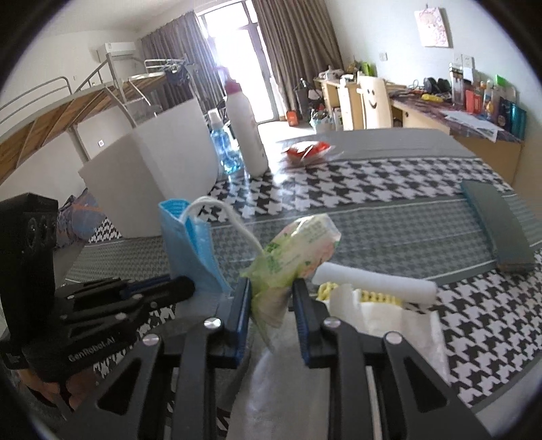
### Which has more distance from the camera: the white box located at column 152, row 169 or the surface at column 294, row 80?
[A] the white box located at column 152, row 169
[B] the surface at column 294, row 80
B

### Out of the surface at column 397, row 133 and the surface at column 139, row 136, which one is the farther away?
[A] the surface at column 397, row 133
[B] the surface at column 139, row 136
A

### In this image, which is closer: the surface at column 363, row 176 or the surface at column 378, row 286?
[A] the surface at column 378, row 286
[B] the surface at column 363, row 176
A

### Find the depth of the surface at column 275, row 355.
[A] 104.5 centimetres
[B] 50.7 centimetres
[C] 24.6 centimetres
[D] 11.9 centimetres
D

### What's the range from the camera to the surface at column 290, row 172?
[A] 56.8 centimetres
[B] 33.7 centimetres
B

